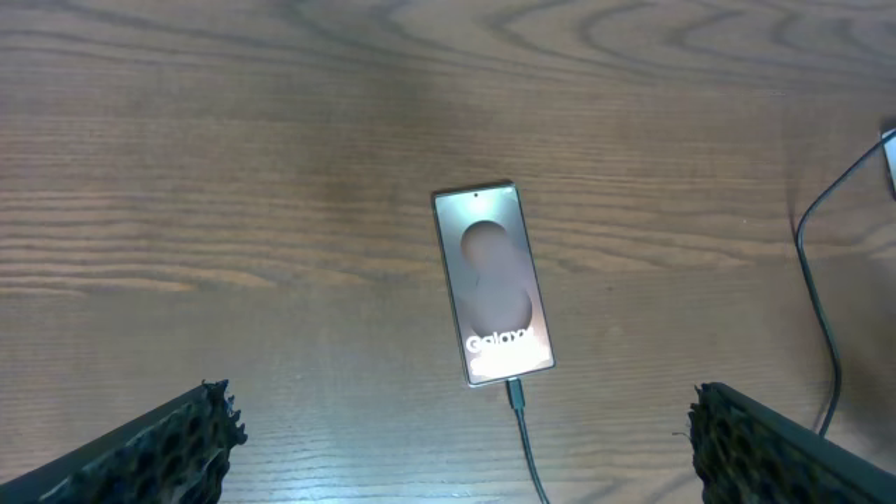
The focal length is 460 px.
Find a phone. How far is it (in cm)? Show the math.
Pixel: (480, 223)
Opposite edges: (471, 187), (512, 377)
Size in pixels = √((512 − 471)² + (377 − 187)²) = 194 px
Actual size ≈ 16.4 cm
Depth = focal length × actual size ÷ size in pixels = 460 × 16.4 ÷ 194 = 38.9 cm
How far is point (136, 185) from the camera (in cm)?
35.5
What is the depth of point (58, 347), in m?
0.326
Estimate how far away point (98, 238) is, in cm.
34.4
